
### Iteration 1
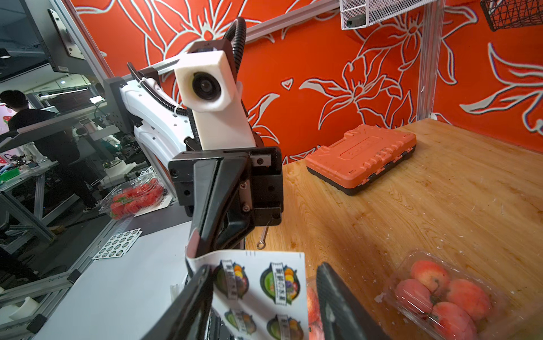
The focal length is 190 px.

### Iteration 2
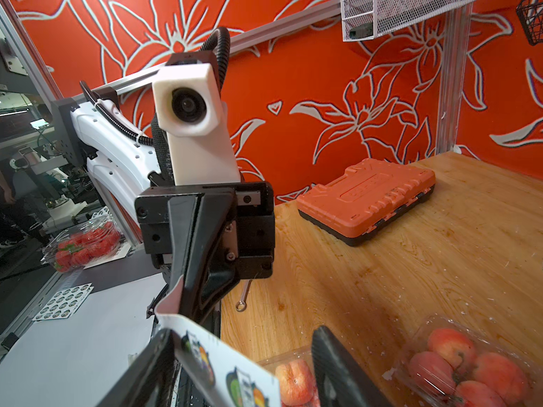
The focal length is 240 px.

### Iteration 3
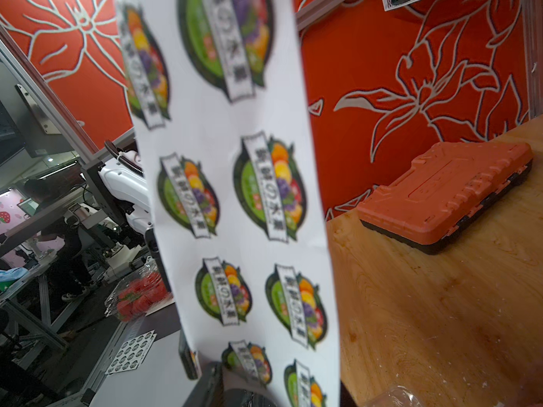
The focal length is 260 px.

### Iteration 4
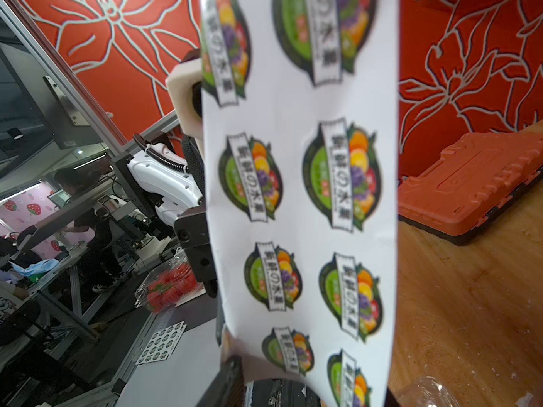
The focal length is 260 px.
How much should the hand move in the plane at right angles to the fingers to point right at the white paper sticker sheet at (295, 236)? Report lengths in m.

Left: 0.001 m, then up: 0.050 m.

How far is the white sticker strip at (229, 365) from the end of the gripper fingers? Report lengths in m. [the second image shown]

0.025 m.

